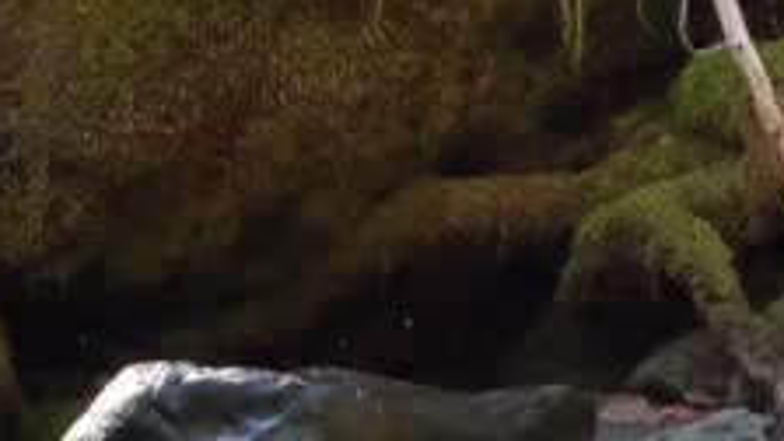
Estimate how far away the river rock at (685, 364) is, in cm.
623.8
